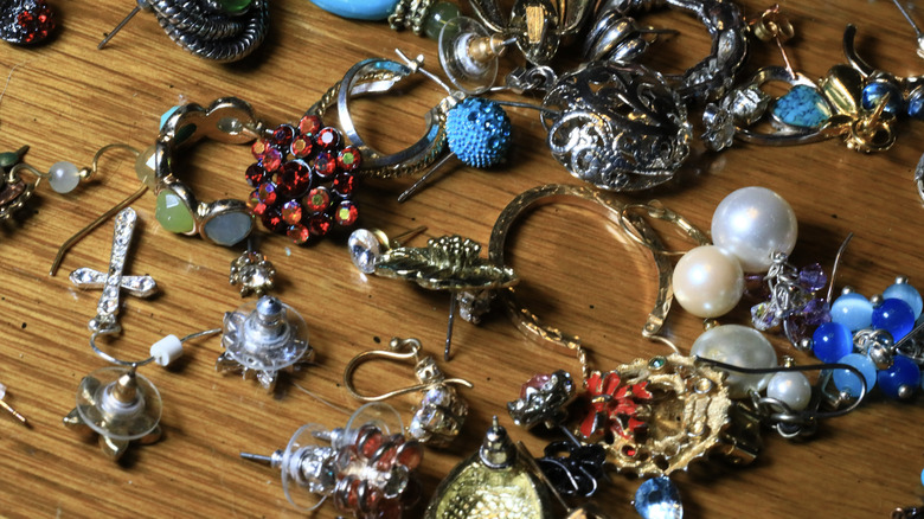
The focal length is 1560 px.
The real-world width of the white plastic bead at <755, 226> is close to 1.1 centimeters.
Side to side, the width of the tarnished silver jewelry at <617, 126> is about 2.0 centimeters.
